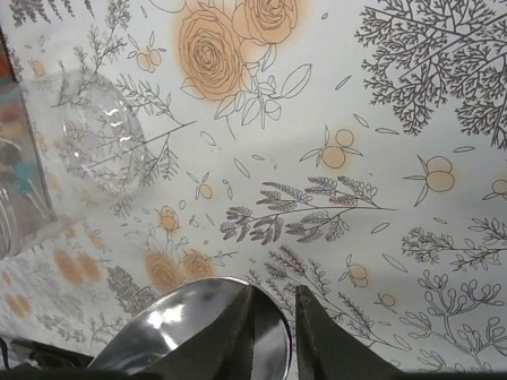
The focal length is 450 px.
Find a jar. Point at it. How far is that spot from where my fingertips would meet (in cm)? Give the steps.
Where the fingertips would meet: at (274, 294), depth ≈ 14.9 cm
Jar: at (18, 158), depth ≈ 22.1 cm
Forward = object depth − fingertip depth = 22.1 − 14.9 = 7.2 cm
Right of the fingertips ≈ -12.9 cm
Down from the fingertips ≈ -5.8 cm
Total distance = √(forward² + right² + down²) = √(7.2² + (-12.9)² + (-5.8)²) = 15.9 cm
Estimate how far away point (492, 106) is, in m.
0.154
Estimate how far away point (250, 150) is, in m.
0.225
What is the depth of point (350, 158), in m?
0.195
